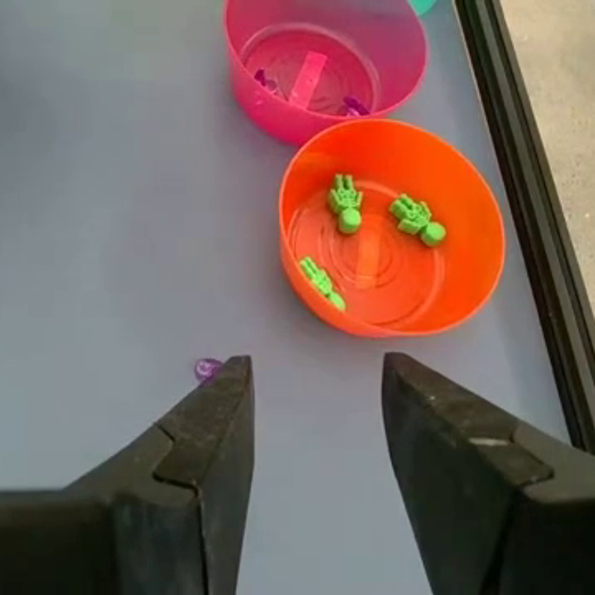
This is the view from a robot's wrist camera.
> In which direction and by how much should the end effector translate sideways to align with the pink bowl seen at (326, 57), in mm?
Right by 29 millimetres.
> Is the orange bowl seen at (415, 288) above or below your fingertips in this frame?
Above.
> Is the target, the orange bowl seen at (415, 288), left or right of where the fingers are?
Right.
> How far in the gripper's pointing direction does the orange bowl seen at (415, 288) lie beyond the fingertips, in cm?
18.8 centimetres.
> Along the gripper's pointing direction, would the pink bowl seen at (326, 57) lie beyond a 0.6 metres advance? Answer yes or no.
No.
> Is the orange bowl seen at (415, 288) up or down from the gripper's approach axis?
Down.
